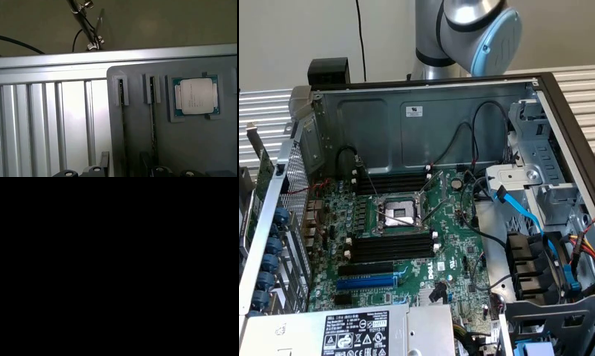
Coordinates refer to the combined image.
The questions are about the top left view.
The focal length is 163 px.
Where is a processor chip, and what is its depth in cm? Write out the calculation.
Pixel: (195, 96)
Opposite edges: (196, 78), (197, 114)
Span in pixels = √((197 - 196)² + (114 - 78)²) = 36 px
True span ≈ 4.2 cm
Depth = focal length × true span / span in pixels = 163 × 4.2 / 36 = 19.0 cm
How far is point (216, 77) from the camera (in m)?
0.19
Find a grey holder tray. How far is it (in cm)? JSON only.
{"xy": [195, 151], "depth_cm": 20.4}
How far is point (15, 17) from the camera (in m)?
1.07
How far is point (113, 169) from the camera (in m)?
0.21
